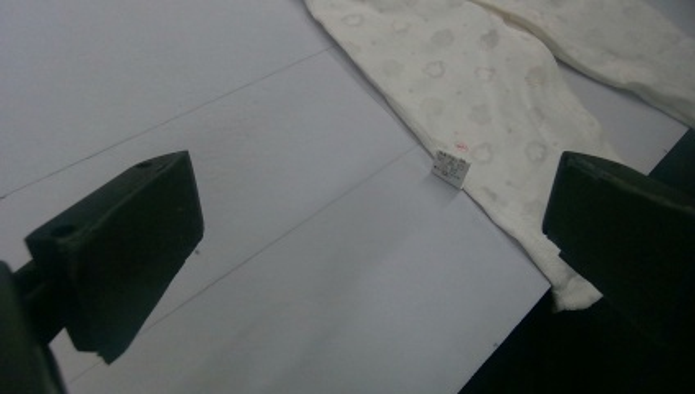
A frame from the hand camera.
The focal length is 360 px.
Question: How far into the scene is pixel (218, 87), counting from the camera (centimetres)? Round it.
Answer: 21 centimetres

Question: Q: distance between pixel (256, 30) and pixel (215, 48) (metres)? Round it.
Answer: 0.03 metres

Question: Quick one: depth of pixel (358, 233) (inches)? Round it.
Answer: 7 inches

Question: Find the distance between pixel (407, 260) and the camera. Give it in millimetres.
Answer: 183 millimetres

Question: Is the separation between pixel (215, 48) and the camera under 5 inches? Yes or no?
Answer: No

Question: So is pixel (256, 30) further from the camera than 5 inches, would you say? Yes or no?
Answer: Yes

